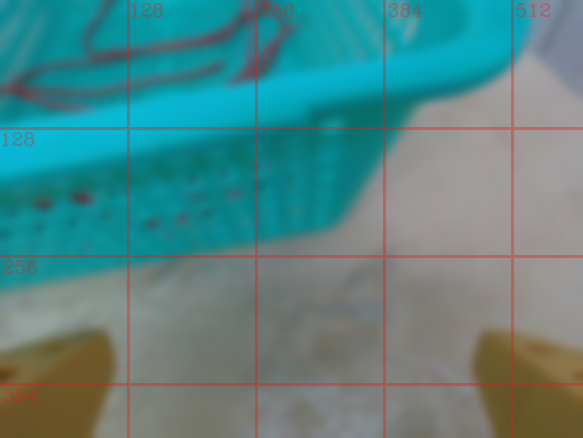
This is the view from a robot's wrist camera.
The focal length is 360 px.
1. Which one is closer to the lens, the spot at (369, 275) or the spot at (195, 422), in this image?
the spot at (195, 422)
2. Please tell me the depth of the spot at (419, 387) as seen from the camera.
5.3 inches
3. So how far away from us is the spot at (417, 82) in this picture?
2.9 inches
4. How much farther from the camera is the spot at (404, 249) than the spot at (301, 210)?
0.9 inches
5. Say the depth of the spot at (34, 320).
6.3 inches
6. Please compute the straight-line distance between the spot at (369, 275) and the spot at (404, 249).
0.9 inches
